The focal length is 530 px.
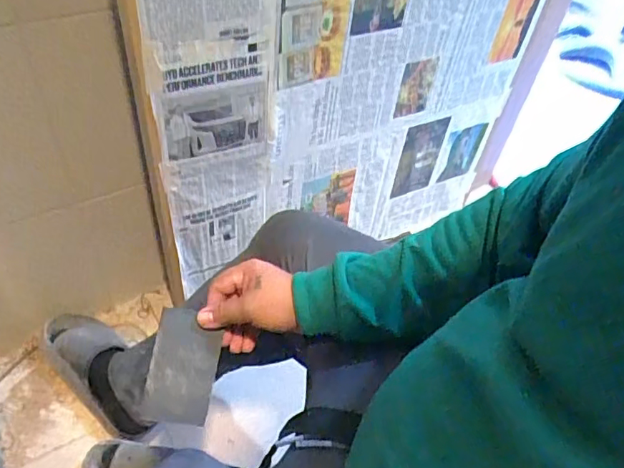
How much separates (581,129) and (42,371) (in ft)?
5.65

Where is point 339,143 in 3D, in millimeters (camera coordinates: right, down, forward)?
(44, -146, 851)

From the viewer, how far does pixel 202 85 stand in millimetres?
650

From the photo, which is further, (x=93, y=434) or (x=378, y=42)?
(x=93, y=434)

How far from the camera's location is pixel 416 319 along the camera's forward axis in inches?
18.77

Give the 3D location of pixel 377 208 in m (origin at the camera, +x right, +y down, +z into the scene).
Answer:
(0.127, -0.049, 1.023)

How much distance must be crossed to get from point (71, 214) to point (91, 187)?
6.0 cm

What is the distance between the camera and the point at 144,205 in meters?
0.93

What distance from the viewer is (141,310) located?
1.04m

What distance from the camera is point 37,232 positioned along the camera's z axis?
2.784 feet

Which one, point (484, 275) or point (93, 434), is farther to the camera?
point (93, 434)

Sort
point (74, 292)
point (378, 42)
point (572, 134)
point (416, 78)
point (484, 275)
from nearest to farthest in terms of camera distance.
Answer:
point (484, 275), point (378, 42), point (416, 78), point (74, 292), point (572, 134)

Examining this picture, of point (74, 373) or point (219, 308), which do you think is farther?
point (74, 373)

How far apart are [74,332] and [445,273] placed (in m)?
0.72

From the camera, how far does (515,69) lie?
962 mm

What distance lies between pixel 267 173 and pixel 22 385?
58.0cm

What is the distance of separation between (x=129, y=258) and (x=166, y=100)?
1.464 feet

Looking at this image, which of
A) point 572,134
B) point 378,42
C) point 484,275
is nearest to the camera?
point 484,275

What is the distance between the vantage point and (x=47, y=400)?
0.91m

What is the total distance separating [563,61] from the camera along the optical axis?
1.69m

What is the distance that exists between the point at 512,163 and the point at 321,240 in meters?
1.31

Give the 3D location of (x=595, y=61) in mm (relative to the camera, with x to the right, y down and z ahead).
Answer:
(923, -562, 1722)

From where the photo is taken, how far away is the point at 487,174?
1.22 metres
